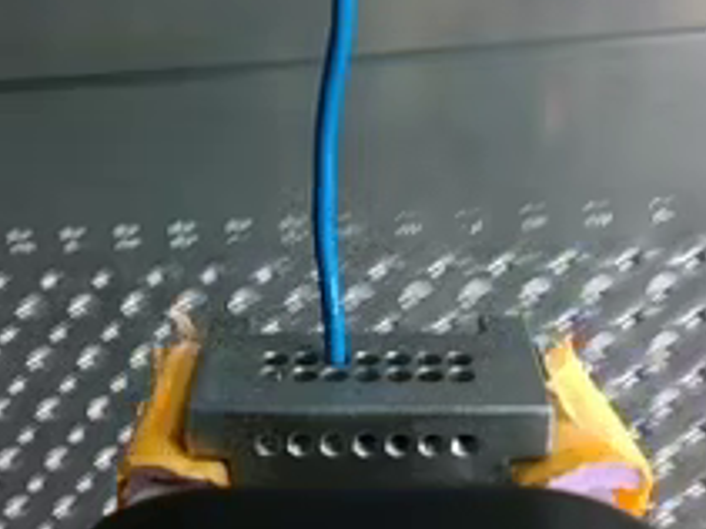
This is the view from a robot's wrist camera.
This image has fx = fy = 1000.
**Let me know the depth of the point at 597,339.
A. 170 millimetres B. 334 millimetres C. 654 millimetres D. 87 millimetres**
B

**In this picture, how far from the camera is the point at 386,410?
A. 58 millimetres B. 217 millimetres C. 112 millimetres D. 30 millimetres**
C

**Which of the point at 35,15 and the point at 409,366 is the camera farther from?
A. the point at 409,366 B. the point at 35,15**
B

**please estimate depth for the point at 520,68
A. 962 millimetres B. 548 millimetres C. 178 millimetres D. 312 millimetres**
D

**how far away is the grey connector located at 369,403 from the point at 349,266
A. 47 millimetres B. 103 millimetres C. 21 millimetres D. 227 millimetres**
D

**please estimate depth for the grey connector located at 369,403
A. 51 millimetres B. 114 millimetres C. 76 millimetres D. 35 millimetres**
B

